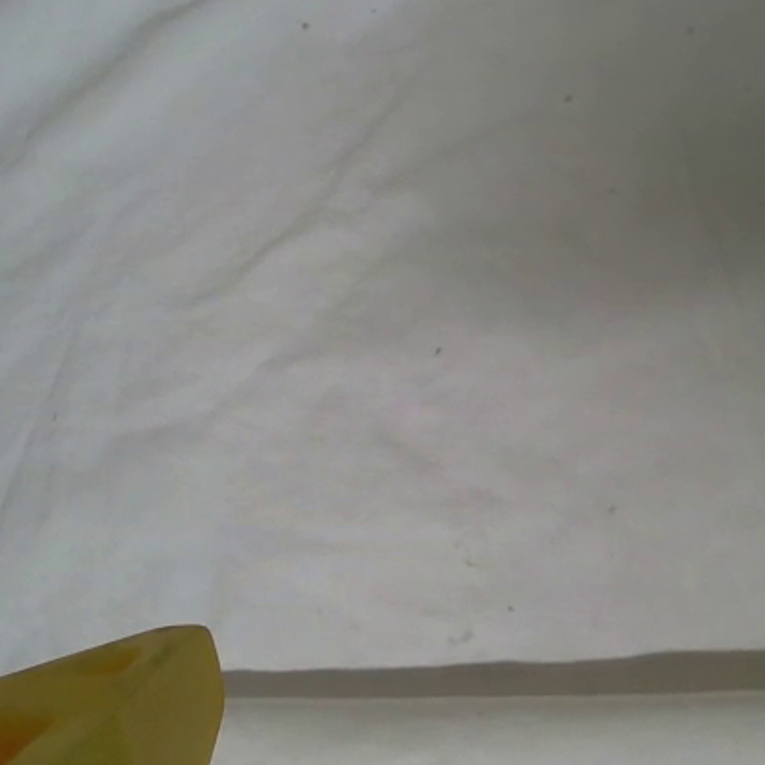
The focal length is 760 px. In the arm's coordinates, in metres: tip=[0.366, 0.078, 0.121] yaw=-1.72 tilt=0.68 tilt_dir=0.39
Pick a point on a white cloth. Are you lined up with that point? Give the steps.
White cloth: at (395, 284)
Going straight down, the gripper lands at: (655, 561)
Error right in the picture ≈ -0.073 m
Error up in the picture ≈ 0.079 m
Picture right, in the arm's axes = (cos(yaw), sin(yaw)) = (cos(-1.72), sin(-1.72)) = (-0.149, -0.989)
Picture up, in the arm's axes = (-sin(yaw), cos(yaw)) = (0.989, -0.149)
Move = error right · picture right + error up · picture up = -0.073 · (-0.149, -0.989) + 0.079 · (0.989, -0.149) = (0.089, 0.060) m
Target = tip + move = (0.366, 0.078) + (0.089, 0.060) = (0.455, 0.138) m
Length of the move = √(0.089² + 0.060²) = 0.107 m
Lined up (within 0.02 m)? 0.107 ≥ 0.02, so no
